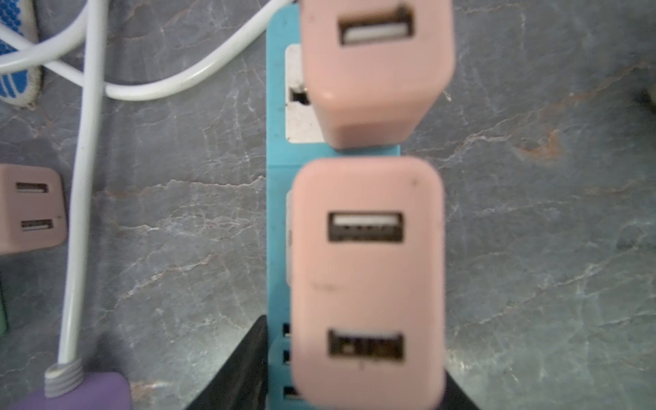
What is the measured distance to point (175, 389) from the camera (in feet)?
0.41

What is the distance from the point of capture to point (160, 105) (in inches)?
4.90

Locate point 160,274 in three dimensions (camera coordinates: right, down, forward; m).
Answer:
(-0.093, 0.039, 0.125)

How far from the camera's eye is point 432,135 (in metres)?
0.11

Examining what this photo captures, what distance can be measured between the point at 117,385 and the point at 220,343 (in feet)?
0.20

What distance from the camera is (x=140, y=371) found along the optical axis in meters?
0.13

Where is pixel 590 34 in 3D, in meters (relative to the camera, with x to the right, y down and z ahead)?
(0.116, -0.068, 0.103)

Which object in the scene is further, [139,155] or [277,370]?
[139,155]

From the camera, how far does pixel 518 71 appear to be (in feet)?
0.35

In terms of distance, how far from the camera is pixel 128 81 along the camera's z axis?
0.414ft

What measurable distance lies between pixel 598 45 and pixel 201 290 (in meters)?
0.22

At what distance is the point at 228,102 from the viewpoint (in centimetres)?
12.0

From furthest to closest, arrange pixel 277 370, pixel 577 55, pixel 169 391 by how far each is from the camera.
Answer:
pixel 169 391 > pixel 577 55 > pixel 277 370

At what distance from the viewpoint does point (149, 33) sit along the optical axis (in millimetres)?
125

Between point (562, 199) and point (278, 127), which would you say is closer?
point (278, 127)

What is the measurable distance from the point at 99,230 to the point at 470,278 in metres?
0.20

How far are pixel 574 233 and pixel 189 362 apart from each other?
198mm
